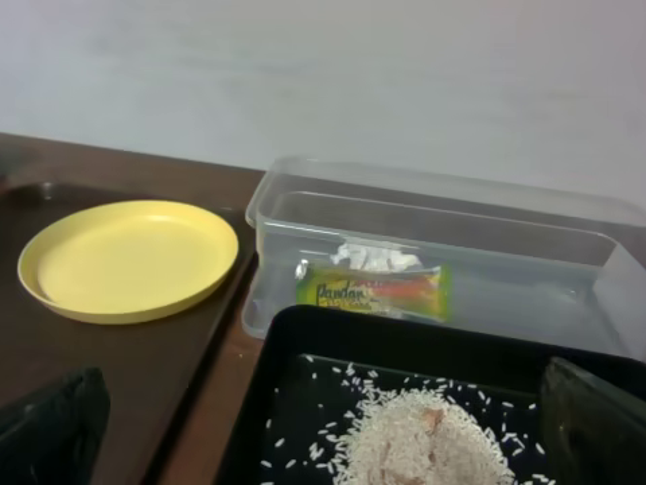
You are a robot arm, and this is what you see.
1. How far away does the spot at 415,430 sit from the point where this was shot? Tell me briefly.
The depth is 270 millimetres.
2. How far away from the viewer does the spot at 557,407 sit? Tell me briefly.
It's roughly 90 millimetres from the lens.
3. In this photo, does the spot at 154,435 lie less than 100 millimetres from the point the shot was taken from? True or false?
False.
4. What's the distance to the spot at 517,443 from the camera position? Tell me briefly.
Estimated at 271 millimetres.
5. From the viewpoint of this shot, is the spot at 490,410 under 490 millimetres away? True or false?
True.
